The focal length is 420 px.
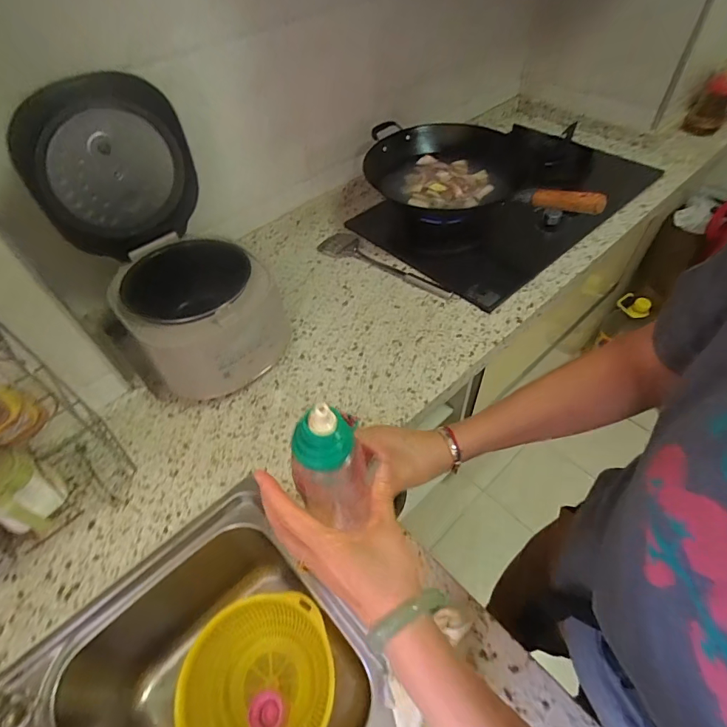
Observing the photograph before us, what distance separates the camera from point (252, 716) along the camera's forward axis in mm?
590

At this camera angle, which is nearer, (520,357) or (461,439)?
(461,439)

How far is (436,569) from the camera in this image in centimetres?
54.0

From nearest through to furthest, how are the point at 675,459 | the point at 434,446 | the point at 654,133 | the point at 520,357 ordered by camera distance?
the point at 675,459 → the point at 434,446 → the point at 654,133 → the point at 520,357

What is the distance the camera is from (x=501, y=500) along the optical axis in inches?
51.10

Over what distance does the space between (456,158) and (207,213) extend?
0.592 m

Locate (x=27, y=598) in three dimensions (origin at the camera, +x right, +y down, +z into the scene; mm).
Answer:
(-437, 305, 544)

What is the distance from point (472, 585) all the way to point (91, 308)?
4.004ft

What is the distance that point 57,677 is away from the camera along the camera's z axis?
1.601 ft

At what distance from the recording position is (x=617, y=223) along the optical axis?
99.4 centimetres

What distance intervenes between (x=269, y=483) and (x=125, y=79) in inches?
22.28

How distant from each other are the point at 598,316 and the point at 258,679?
1.598 m

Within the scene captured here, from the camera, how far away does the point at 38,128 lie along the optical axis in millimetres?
541

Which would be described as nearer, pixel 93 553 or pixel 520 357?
pixel 93 553

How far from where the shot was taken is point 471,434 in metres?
0.437

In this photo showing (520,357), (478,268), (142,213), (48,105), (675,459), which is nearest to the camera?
(675,459)

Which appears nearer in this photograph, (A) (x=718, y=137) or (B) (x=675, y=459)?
(B) (x=675, y=459)

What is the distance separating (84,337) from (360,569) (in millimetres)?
534

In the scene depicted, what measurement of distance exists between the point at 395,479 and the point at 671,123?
156.2 cm

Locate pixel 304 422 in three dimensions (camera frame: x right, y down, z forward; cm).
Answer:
(-4.8, 4.9, 34.2)

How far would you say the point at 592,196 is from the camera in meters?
0.688

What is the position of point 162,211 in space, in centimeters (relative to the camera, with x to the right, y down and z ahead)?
(-35.1, -26.5, 72.9)

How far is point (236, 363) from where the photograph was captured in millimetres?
670
